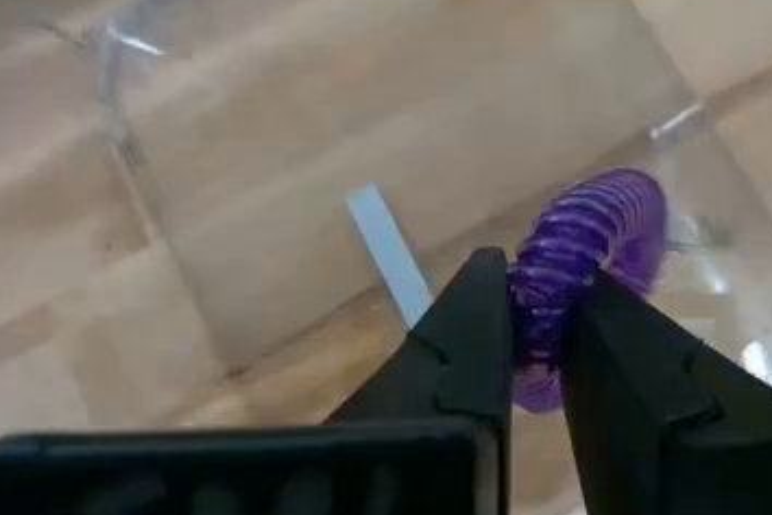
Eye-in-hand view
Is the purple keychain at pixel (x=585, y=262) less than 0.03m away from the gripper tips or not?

yes

